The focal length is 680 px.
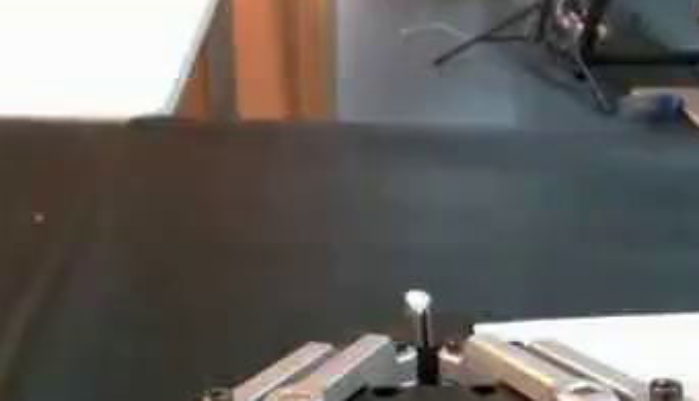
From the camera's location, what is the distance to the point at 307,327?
1.154 feet

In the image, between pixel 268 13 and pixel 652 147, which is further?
pixel 268 13

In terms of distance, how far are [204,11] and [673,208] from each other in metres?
0.487

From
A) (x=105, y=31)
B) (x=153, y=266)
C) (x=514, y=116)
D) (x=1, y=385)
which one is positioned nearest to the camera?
(x=1, y=385)

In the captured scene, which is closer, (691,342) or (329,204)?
(691,342)

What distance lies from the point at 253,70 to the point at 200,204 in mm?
748

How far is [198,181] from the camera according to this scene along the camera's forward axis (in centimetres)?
45.0

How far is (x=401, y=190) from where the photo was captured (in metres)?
0.445

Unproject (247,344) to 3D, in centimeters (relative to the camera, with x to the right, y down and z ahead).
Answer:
(-5.0, 7.1, 34.3)

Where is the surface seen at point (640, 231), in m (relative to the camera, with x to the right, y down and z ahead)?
(0.181, 0.019, 0.414)

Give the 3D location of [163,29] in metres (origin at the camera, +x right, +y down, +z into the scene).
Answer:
(-0.177, -0.163, 0.650)

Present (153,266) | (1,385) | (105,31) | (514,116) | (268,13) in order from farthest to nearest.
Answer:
(514,116) > (268,13) > (105,31) > (153,266) > (1,385)

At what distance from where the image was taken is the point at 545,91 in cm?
235.5

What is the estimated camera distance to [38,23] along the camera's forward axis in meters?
0.660

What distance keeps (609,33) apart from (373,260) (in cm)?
263.9

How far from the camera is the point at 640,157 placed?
1.567ft

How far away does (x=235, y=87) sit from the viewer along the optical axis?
115.5cm

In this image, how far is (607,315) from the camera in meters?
0.358

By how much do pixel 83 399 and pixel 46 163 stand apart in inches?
8.09

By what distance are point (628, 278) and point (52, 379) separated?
0.303m

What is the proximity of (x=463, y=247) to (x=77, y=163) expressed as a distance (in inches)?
10.41

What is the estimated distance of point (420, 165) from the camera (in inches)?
18.44

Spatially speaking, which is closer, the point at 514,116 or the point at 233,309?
the point at 233,309
